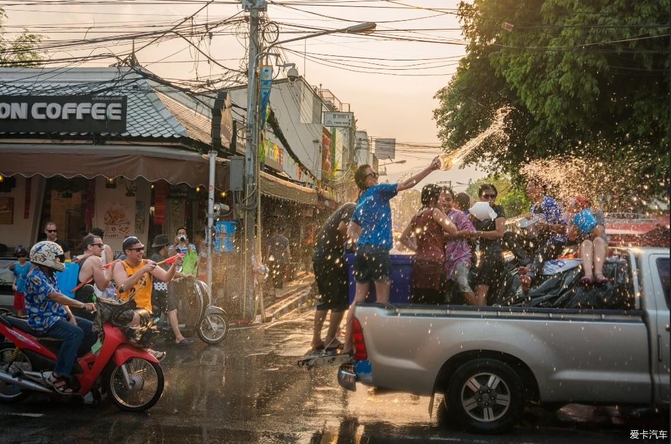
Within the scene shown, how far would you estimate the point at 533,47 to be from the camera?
15453 millimetres

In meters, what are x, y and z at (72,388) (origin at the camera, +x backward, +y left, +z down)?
(-5.99, 2.50, 1.59)

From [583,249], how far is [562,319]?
3.83 feet

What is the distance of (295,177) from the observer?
28.3 m

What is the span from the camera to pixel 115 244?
47.8ft

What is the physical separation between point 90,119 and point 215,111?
295 centimetres

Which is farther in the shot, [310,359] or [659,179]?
[659,179]

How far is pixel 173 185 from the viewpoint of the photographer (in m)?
14.9

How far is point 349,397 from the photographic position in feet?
21.6

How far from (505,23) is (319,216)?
66.6ft

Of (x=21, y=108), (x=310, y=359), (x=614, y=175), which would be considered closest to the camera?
(x=310, y=359)

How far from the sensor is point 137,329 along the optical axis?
19.9 feet

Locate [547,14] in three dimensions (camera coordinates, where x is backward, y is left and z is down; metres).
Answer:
(-15.48, -5.21, -5.09)

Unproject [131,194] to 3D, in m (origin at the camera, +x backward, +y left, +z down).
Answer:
(-14.70, 4.75, -0.65)

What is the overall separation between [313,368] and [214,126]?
7.47m

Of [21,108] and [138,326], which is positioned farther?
[21,108]

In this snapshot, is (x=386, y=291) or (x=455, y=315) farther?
(x=386, y=291)

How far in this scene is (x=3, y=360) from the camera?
6.26 metres

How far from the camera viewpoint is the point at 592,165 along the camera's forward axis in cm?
1878

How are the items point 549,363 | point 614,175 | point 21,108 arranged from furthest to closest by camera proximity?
point 614,175 → point 21,108 → point 549,363

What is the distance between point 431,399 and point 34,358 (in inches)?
150

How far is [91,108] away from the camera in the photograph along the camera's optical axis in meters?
14.2

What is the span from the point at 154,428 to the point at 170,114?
35.8ft
